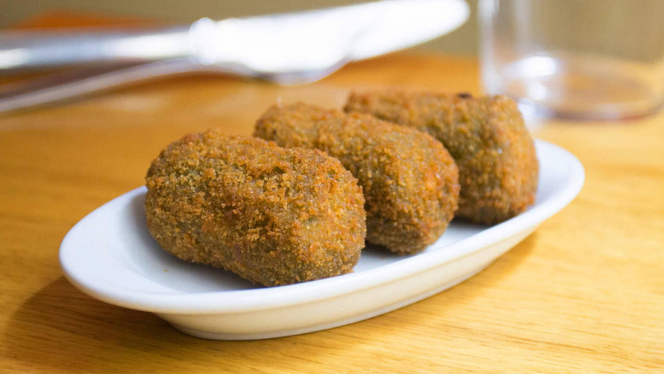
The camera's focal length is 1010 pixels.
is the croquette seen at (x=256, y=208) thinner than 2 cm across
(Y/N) N
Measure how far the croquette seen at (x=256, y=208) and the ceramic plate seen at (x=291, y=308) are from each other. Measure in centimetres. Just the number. 3
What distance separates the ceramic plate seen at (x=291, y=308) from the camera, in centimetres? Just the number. 26
